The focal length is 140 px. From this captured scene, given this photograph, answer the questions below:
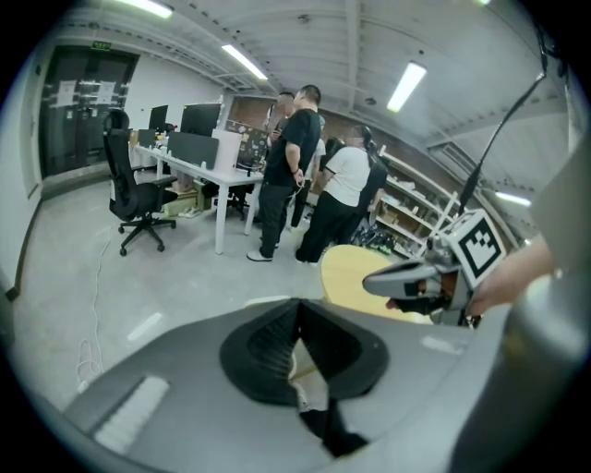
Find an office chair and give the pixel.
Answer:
(134, 189)

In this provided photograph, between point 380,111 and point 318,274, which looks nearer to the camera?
point 318,274

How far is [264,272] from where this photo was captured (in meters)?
1.307

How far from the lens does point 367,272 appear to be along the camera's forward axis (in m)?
0.570

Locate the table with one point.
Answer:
(355, 268)

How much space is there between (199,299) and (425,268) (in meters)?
1.204

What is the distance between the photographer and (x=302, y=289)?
1278mm

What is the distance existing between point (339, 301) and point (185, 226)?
1.776 metres

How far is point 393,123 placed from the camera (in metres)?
2.487

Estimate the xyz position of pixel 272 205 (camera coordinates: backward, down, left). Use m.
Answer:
(-1.172, -0.210, 0.211)

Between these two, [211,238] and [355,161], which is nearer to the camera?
[355,161]

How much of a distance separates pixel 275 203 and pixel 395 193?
3.169 meters

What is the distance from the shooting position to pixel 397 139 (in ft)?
8.622

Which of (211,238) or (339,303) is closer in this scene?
(339,303)

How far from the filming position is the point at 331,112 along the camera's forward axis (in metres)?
2.820

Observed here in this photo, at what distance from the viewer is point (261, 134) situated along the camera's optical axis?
99.2 cm

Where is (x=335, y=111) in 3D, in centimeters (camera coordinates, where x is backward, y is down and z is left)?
(-275.8, -293.5, -94.3)

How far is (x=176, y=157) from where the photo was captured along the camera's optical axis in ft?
3.224

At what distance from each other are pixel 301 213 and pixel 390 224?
6.787 ft
